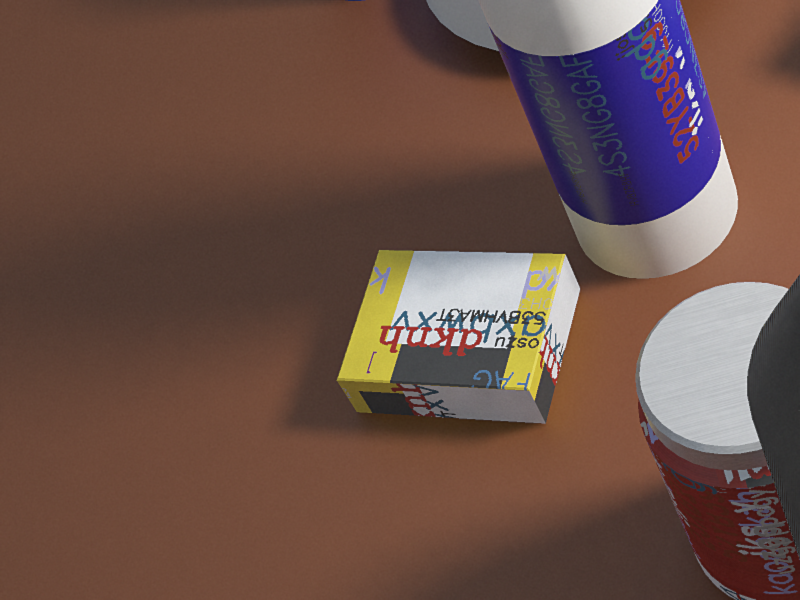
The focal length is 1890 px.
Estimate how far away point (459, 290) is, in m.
0.85
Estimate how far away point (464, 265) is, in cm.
85.5
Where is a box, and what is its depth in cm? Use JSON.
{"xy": [461, 335], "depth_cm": 83.2}
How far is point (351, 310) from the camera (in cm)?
89.9
